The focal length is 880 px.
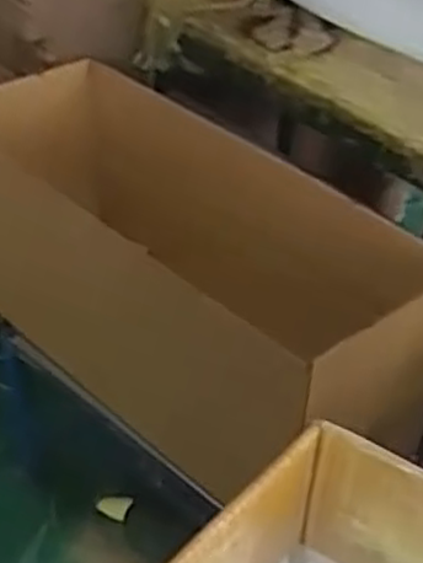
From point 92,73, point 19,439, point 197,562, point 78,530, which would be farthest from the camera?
point 19,439

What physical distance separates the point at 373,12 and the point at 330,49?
3.95 inches

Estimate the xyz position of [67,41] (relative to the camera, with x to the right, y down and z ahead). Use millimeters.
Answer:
(-237, -395, 1548)

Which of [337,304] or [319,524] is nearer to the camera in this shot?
[319,524]

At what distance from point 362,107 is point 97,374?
573 mm

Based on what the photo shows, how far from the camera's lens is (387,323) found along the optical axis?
1.067m

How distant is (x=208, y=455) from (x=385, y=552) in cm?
57.5

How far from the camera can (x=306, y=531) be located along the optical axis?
680 millimetres

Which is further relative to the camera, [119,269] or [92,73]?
[92,73]

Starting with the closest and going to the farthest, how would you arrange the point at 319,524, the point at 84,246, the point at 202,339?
the point at 319,524
the point at 202,339
the point at 84,246

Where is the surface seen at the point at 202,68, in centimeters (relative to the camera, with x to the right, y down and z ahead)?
(-1.3, -35.6, 154.7)

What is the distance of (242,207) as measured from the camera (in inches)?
54.99

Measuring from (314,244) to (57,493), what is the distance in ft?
2.612

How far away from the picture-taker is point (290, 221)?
4.398ft

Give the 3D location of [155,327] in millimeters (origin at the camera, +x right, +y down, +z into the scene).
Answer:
(-73, 62, 1173)

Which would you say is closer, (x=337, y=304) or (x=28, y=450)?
(x=337, y=304)

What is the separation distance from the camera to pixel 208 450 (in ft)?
3.902

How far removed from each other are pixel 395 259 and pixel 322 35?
1.581 feet

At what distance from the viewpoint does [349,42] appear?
148.7cm

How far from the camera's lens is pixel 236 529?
57.4 centimetres

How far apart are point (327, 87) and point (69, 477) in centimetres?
92.9

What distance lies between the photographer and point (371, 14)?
4.656 ft

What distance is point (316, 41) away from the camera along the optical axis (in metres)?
1.504
